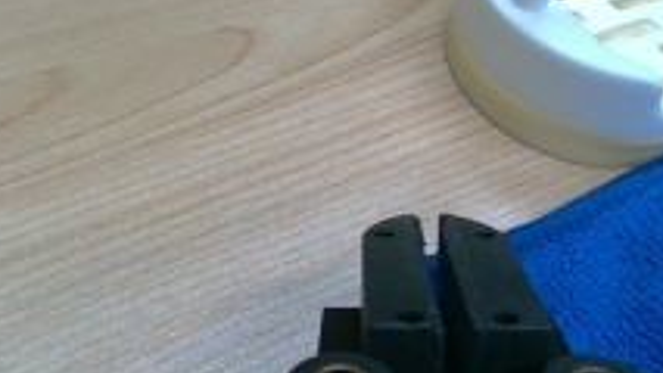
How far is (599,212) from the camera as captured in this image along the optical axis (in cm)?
13.7

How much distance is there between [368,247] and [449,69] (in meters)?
0.079

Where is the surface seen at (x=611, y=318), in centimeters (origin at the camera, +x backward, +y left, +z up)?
(-12.2, -5.2, -2.5)

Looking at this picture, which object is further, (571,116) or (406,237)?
(571,116)

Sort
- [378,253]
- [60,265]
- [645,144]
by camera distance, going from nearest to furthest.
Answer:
[378,253] → [60,265] → [645,144]

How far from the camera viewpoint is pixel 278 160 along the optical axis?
141 mm

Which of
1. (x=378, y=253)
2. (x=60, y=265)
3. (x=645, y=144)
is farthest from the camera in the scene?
(x=645, y=144)

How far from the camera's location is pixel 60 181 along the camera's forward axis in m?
0.132

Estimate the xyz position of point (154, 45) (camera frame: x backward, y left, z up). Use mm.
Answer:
(-158, 40, 32)

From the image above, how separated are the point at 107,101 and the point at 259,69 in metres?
0.034

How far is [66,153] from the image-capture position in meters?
0.136

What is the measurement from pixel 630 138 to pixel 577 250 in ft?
0.091

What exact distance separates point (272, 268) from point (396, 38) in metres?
0.072

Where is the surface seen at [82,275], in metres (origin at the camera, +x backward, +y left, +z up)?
(-0.120, 0.044, -0.016)

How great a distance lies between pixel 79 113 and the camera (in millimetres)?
143

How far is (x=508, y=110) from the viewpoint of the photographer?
0.147 meters

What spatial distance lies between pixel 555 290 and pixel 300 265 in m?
0.048

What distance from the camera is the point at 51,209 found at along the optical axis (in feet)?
0.420

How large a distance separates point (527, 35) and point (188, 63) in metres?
0.074

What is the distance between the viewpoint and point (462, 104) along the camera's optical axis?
15.6cm

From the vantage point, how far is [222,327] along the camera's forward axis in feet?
0.381

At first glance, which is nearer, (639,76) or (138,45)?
(639,76)

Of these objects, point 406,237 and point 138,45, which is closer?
point 406,237
